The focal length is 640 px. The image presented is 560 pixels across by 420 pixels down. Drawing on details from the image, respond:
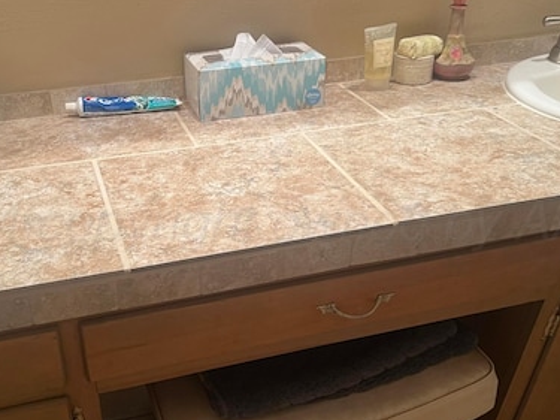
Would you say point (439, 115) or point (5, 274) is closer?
point (5, 274)

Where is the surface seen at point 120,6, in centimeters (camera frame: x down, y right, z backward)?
(-33, -26, -104)

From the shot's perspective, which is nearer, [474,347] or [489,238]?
[489,238]

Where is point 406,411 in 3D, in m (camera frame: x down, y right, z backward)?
(0.29, 0.18, -0.93)

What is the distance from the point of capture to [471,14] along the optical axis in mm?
1283

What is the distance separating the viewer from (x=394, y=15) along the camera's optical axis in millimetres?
1225

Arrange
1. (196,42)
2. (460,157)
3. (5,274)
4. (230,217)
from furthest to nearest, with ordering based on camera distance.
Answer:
1. (196,42)
2. (460,157)
3. (230,217)
4. (5,274)

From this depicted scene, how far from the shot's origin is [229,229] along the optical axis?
752 millimetres

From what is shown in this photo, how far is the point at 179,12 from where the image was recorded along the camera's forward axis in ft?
3.54

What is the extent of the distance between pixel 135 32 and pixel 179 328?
0.55m

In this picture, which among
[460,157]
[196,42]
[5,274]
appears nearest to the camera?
[5,274]

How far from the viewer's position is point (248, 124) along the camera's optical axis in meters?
1.05

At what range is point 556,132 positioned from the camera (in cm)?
103

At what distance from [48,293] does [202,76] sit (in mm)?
491

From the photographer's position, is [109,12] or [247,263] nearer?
[247,263]

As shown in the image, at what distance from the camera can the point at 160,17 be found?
107 cm

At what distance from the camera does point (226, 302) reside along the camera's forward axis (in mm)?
761

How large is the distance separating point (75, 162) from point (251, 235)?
1.11 ft

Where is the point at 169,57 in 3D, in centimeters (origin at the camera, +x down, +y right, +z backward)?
(-27, -19, -111)

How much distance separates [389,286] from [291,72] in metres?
0.42

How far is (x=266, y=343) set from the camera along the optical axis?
82 centimetres

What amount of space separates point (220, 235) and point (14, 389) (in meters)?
0.30

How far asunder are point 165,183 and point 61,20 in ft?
1.21
